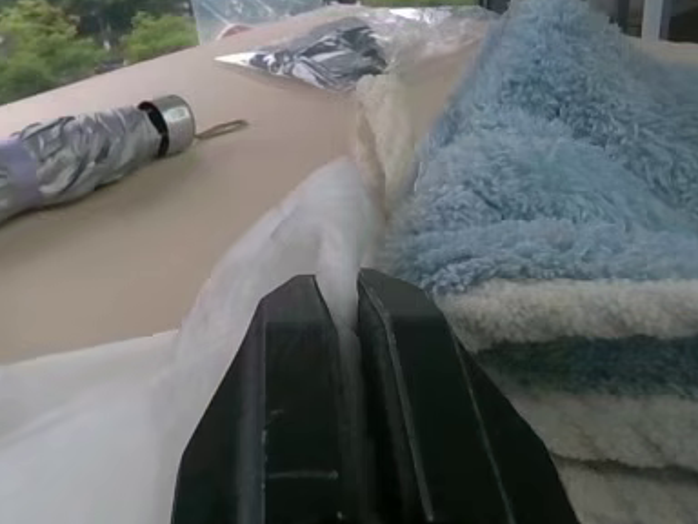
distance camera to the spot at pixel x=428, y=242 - 4.1 inches
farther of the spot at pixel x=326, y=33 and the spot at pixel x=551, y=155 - the spot at pixel x=326, y=33
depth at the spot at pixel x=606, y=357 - 3.5 inches
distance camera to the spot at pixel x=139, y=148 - 15.9 inches
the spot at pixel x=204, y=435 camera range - 2.7 inches
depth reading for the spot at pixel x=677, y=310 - 3.1 inches
